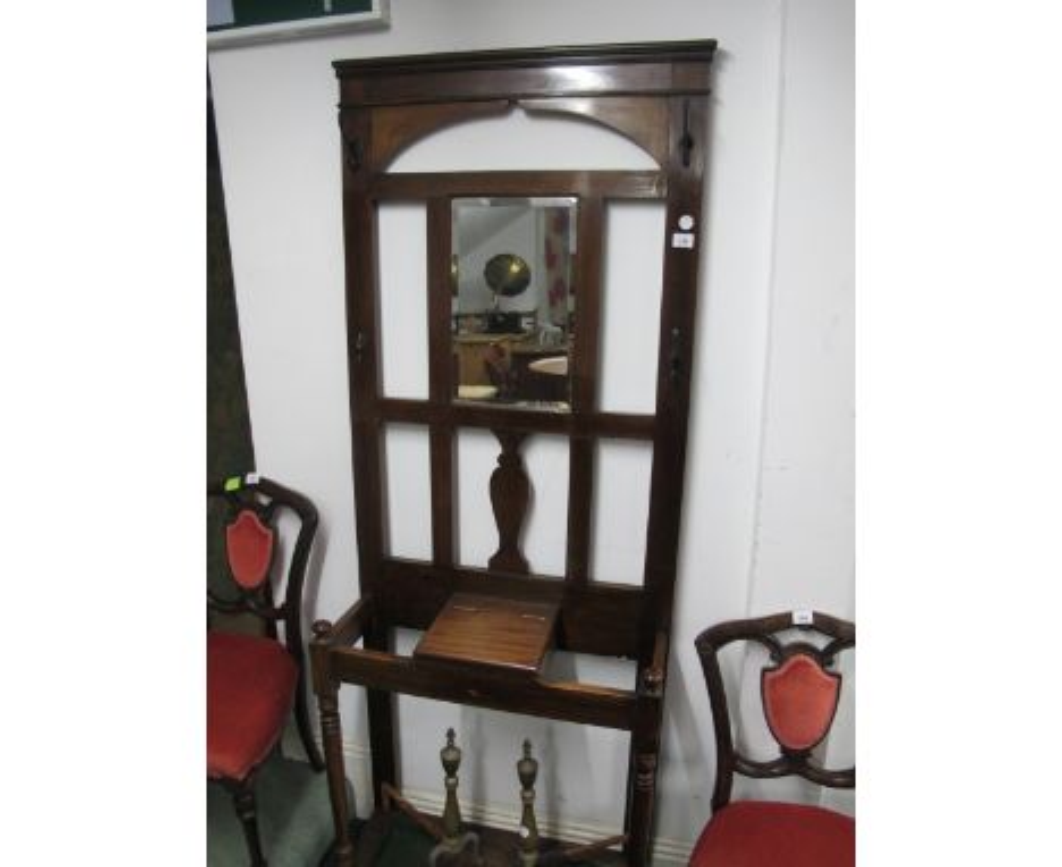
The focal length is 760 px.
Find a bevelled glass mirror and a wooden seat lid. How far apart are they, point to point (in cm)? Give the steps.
Bevelled glass mirror: at (513, 300), depth ~ 164.5 cm
Wooden seat lid: at (491, 632), depth ~ 165.1 cm
Difference across the image ~ 72.1 cm
Depth difference = 165.1 - 164.5 = 0.6 cm
Distance = sqrt(difference across the image**2 + depth difference**2) = sqrt(72.1**2 + 0.6**2) = 72.1 cm
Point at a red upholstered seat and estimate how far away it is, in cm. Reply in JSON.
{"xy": [246, 700], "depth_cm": 178.2}
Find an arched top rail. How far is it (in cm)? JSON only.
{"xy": [529, 76], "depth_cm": 151.9}
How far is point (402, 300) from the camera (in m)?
1.765
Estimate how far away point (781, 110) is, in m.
1.466
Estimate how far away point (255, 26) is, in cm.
169.5
